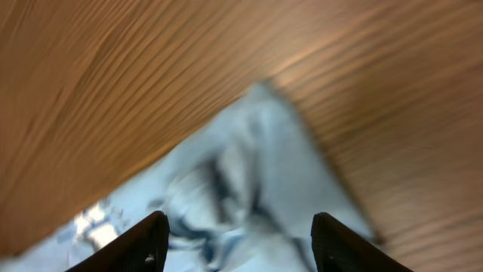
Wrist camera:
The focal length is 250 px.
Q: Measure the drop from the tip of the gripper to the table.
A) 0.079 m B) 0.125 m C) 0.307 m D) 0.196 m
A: B
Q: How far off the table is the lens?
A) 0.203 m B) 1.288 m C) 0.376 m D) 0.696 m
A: A
